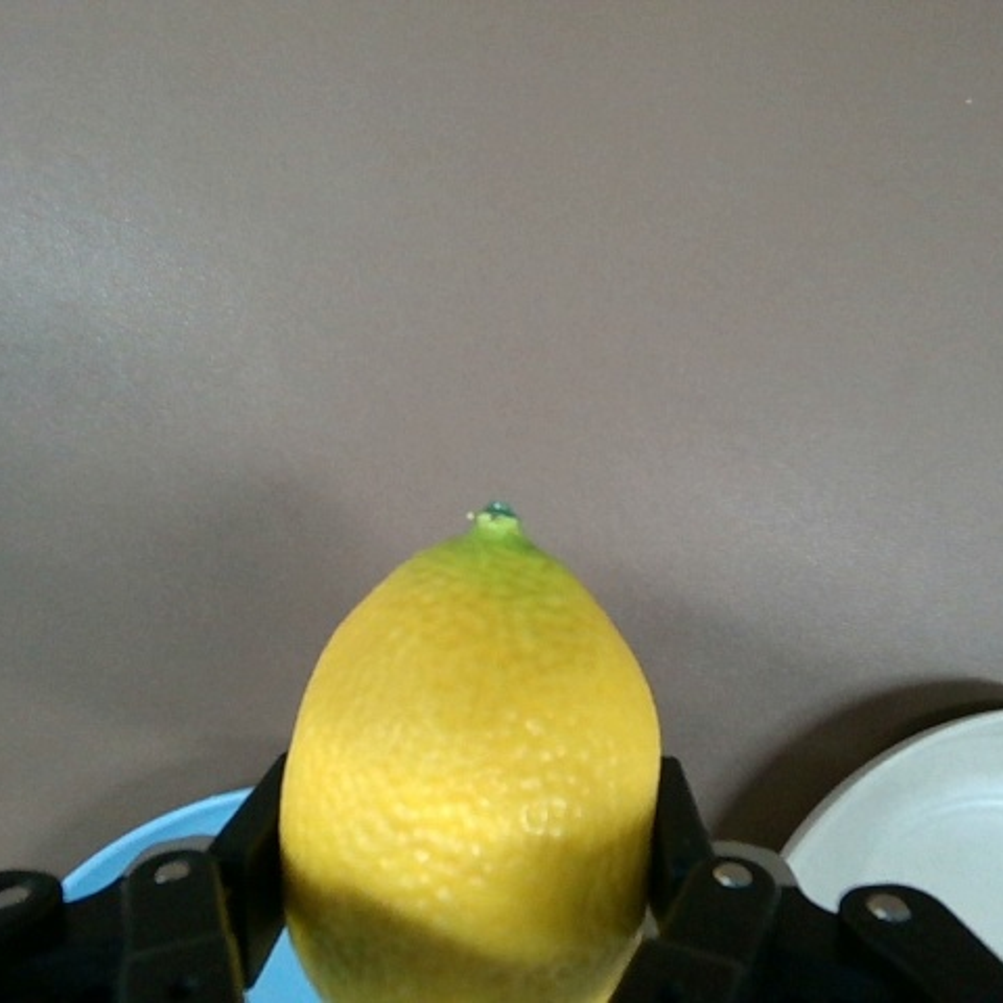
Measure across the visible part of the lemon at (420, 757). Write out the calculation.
True size ≈ 5.6 cm
Opposite edges: (289, 757), (659, 757)
Size in the image = 659 − 289 = 370 px
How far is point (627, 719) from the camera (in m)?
0.121
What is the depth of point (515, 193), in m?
0.250
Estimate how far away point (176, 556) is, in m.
0.243
